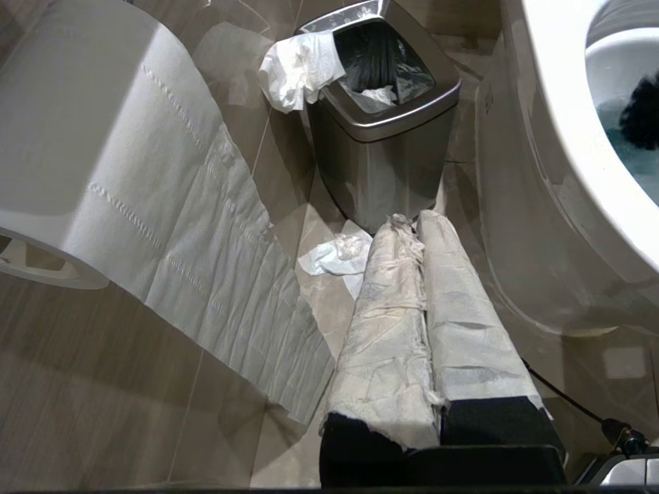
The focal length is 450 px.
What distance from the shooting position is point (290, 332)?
0.438 m

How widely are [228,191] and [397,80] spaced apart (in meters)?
0.555

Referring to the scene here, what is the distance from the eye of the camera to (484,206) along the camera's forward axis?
2.705ft

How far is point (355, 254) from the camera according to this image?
0.820 meters

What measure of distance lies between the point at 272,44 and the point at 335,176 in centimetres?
21.9

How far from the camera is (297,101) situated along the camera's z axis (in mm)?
619

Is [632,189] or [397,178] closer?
[632,189]

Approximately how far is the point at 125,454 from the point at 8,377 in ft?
0.477

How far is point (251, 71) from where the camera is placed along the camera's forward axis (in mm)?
572

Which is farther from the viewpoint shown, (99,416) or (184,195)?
(99,416)

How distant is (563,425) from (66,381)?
688mm

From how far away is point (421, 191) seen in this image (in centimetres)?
75.8

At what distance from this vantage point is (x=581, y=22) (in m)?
0.451

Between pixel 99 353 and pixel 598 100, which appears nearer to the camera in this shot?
pixel 99 353

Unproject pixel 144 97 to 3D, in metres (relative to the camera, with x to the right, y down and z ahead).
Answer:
(-0.070, -0.058, 0.180)

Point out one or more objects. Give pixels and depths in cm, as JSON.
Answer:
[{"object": "paper roll", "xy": [69, 137], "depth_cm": 16.1}]

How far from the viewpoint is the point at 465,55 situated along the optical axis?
1.110 metres

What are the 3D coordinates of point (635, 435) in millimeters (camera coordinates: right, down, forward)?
(366, 226, 498)
